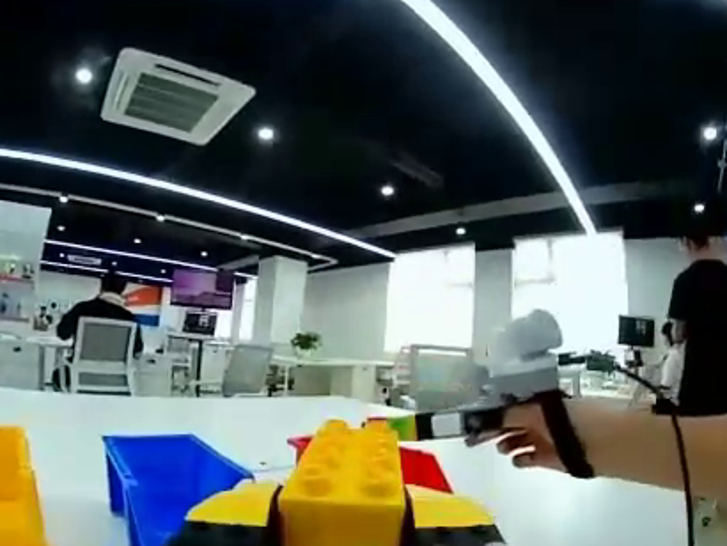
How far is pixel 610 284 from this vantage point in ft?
13.138

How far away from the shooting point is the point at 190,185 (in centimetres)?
398.7

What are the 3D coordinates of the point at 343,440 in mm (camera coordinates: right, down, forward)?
(-7, 60, 125)

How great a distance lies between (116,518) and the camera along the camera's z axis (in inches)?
9.80

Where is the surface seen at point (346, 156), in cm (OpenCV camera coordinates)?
(-15.1, -116.4, 361.9)

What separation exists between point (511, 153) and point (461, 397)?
2.397 meters

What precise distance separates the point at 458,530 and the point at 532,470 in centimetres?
61.7

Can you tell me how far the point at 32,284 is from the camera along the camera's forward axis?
2.591 metres

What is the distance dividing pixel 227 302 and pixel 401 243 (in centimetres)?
318.4

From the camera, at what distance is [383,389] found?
4.574m

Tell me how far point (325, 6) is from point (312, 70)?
2.033ft

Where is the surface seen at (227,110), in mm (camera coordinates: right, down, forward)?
(-901, -1150, 2299)

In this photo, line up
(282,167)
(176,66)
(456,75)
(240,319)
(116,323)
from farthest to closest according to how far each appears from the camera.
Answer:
(240,319)
(282,167)
(456,75)
(116,323)
(176,66)

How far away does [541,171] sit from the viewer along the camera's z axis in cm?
352.0

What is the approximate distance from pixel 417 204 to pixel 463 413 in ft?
14.893

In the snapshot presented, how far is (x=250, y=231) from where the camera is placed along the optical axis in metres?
5.404

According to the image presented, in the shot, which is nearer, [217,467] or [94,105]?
[217,467]

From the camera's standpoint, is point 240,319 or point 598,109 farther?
point 240,319

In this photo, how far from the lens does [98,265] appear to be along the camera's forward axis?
5.051m

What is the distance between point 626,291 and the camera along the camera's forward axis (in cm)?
384.3

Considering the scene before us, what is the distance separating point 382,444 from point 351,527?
0.044m

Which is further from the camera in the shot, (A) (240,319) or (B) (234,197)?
(A) (240,319)

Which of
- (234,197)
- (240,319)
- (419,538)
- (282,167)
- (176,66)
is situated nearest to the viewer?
(419,538)
